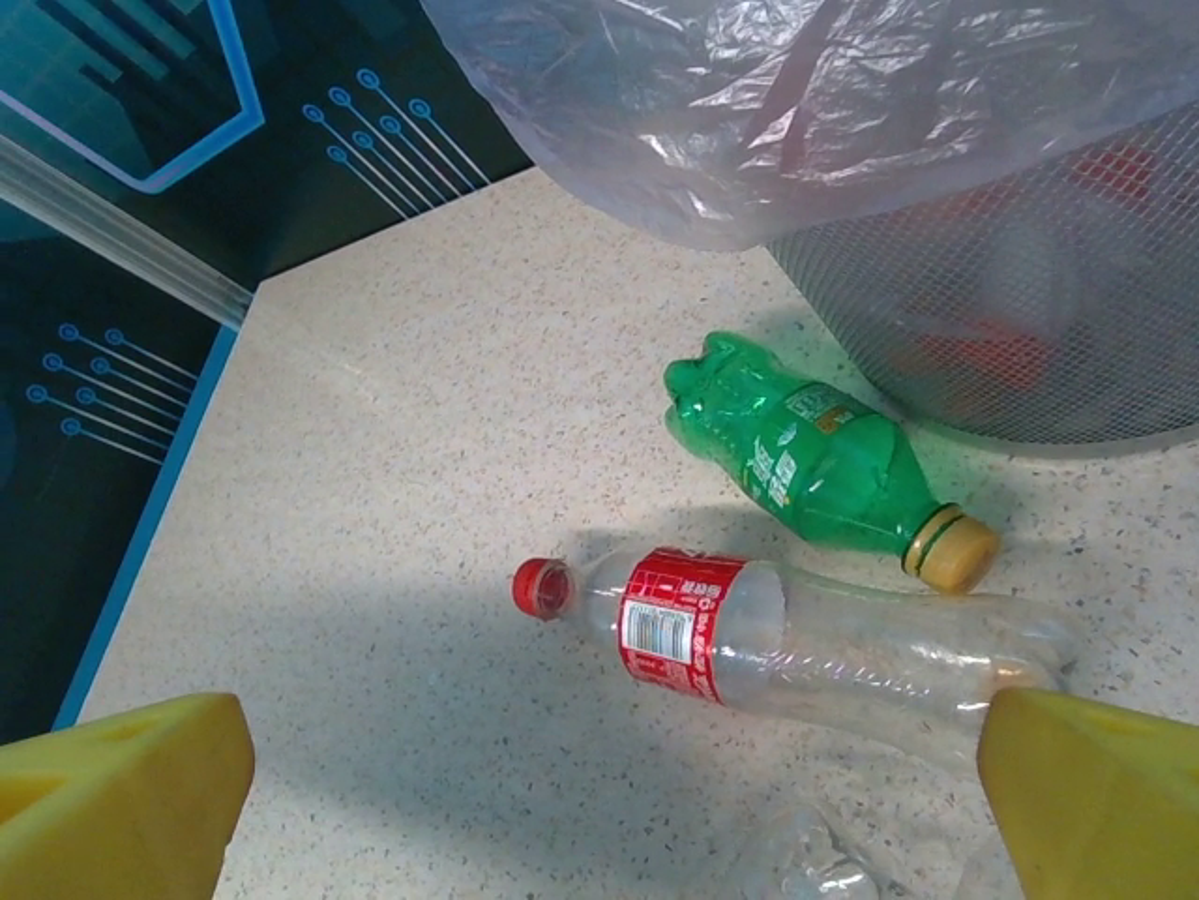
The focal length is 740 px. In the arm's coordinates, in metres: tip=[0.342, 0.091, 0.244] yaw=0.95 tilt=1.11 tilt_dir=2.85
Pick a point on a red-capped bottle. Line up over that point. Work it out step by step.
Red-capped bottle: pixel (787, 647)
Spot straight below the gripper: (968, 843)
Gap right in the image ~ -0.037 m
Gap up in the image ~ 0.064 m
Image right, in the arm's axes = (cos(yaw), sin(yaw)) = (cos(0.95), sin(0.95)) = (0.582, 0.813)
Image up, in the arm's axes = (-sin(yaw), cos(yaw)) = (-0.813, 0.582)
Move = gap right * image right + gap up * image up = -0.037 * (0.582, 0.813) + 0.064 * (-0.813, 0.582) = (-0.074, 0.007) m
Target = tip + move = (0.342, 0.091) + (-0.074, 0.007) = (0.268, 0.098) m
Distance to move = sqrt((-0.074)**2 + 0.007**2) = 0.074 m
Lined up before moving (within 0.02 m)? 0.074 >= 0.02, so no
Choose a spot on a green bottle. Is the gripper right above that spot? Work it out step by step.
Green bottle: pixel (804, 458)
Spot straight below the gripper: (968, 843)
Gap right in the image ~ -0.017 m
Gap up in the image ~ 0.133 m
Image right, in the arm's axes = (cos(yaw), sin(yaw)) = (cos(0.95), sin(0.95)) = (0.582, 0.813)
Image up, in the arm's axes = (-sin(yaw), cos(yaw)) = (-0.813, 0.582)
Move = gap right * image right + gap up * image up = -0.017 * (0.582, 0.813) + 0.133 * (-0.813, 0.582) = (-0.118, 0.064) m
Target = tip + move = (0.342, 0.091) + (-0.118, 0.064) = (0.224, 0.155) m
Distance to move = sqrt((-0.118)**2 + 0.064**2) = 0.134 m
Lined up (within 0.02 m)? 0.134 >= 0.02, so no
